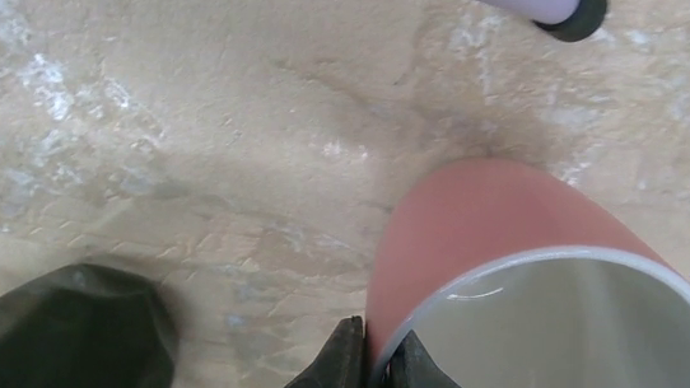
Is the pink mug at (562, 323) located at the right of the gripper, in this picture?
(A) Yes
(B) No
A
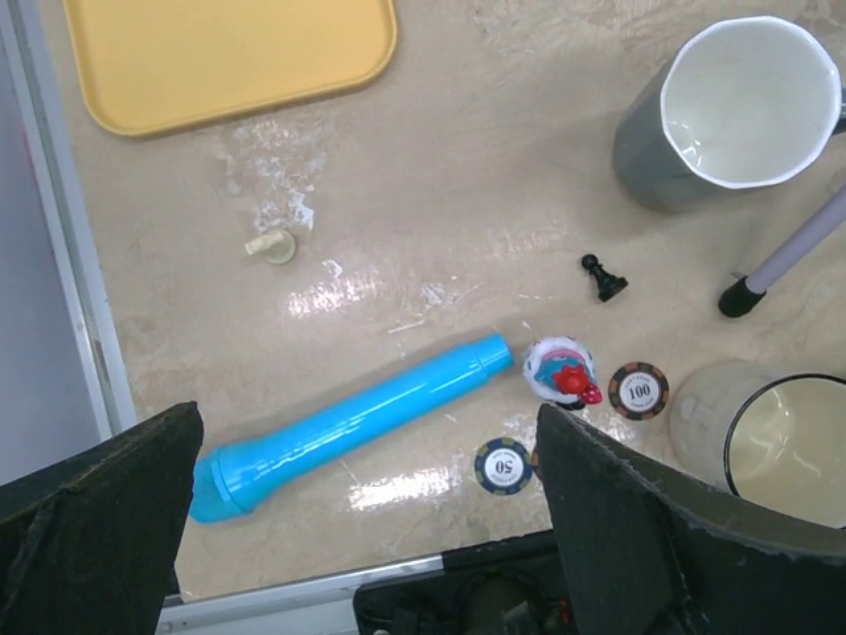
Is the yellow tray at (185, 62) located at the right of the gripper, in this picture?
(A) No
(B) Yes
A
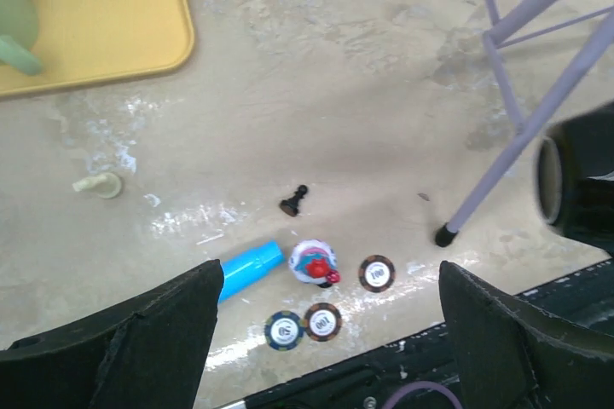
Is the light green mug at (14, 47) located at the right of the gripper, in this picture?
(A) Yes
(B) No
B
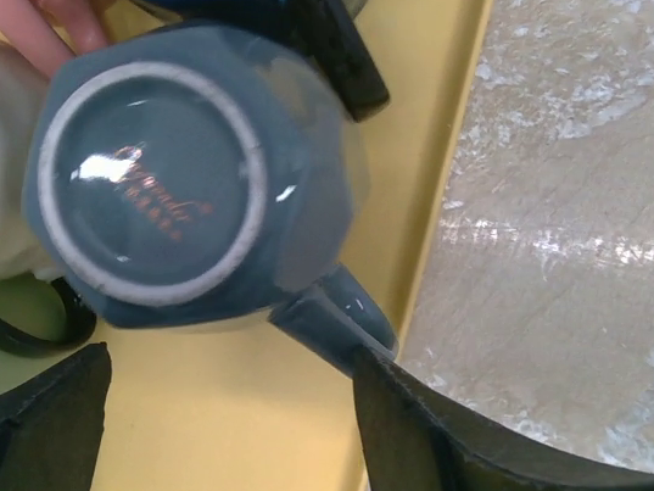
Is the dark blue mug at (284, 5) located at the right of the gripper, in this picture?
(A) Yes
(B) No
A
